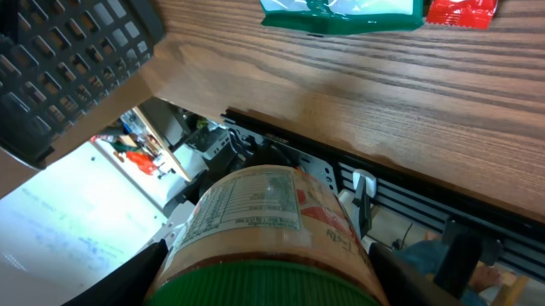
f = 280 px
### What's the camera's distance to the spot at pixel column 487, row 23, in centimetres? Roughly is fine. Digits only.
16

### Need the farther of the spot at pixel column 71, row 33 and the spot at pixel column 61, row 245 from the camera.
spot at pixel column 61, row 245

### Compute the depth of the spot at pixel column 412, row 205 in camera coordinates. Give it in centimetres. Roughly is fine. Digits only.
33

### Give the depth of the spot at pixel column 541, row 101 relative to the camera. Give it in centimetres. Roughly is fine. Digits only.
18

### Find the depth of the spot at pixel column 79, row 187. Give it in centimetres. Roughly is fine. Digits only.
234

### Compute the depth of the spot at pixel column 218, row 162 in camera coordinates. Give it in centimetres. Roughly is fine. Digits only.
268

